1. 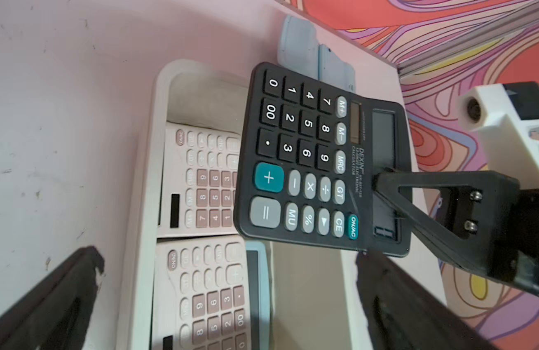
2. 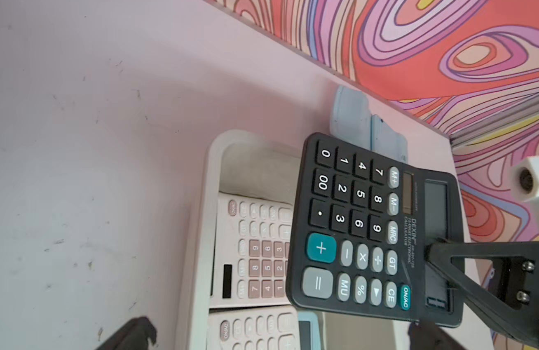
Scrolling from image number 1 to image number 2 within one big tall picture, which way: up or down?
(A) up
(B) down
(A)
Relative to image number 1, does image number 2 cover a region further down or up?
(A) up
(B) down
(A)
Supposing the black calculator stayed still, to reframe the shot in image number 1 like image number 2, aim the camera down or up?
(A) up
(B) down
(A)
